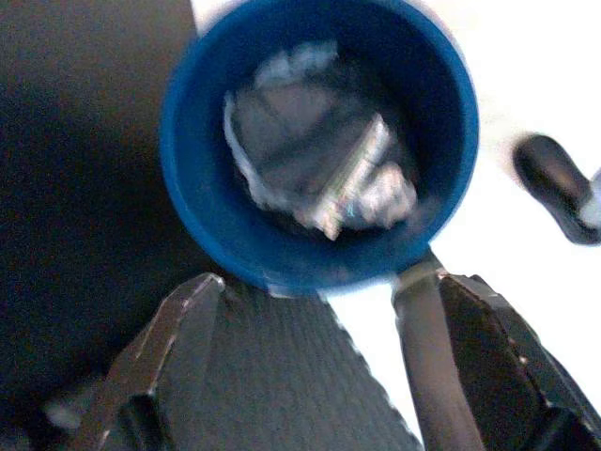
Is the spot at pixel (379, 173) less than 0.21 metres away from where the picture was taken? no
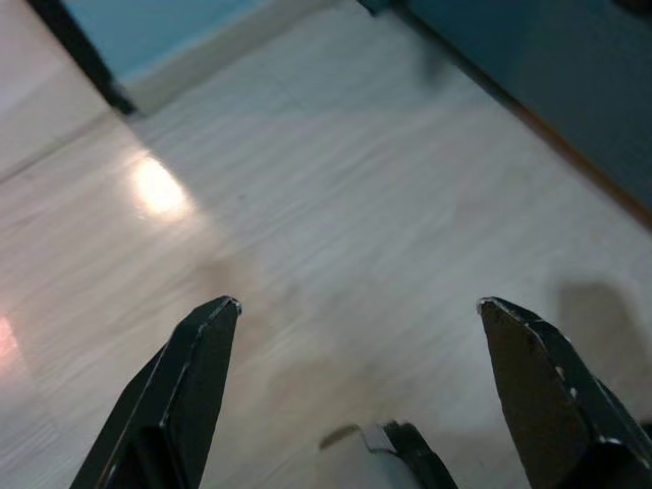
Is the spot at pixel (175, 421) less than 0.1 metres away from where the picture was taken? yes
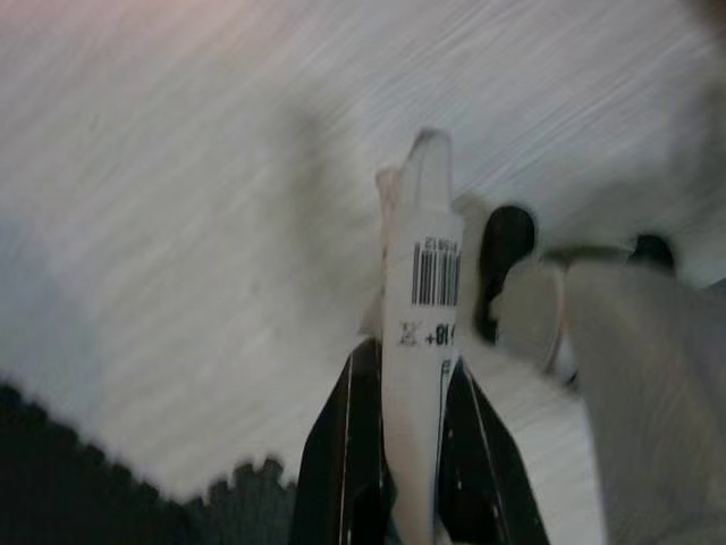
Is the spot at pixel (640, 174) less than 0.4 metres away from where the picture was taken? no
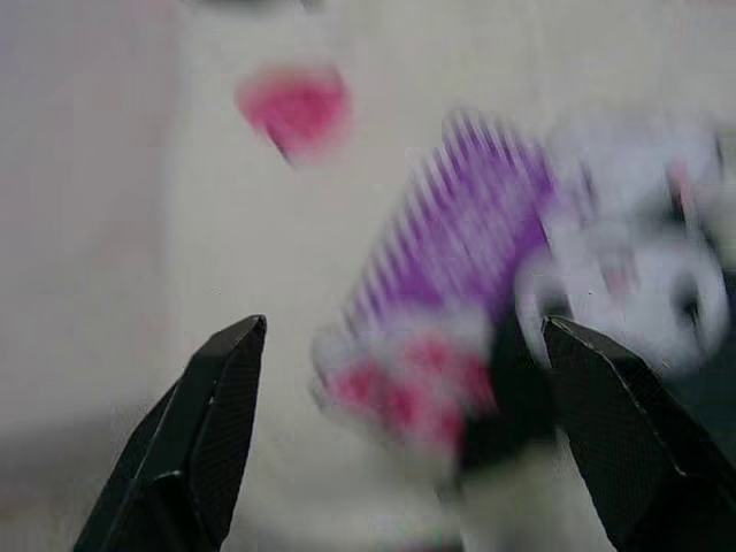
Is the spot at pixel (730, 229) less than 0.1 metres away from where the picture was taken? no
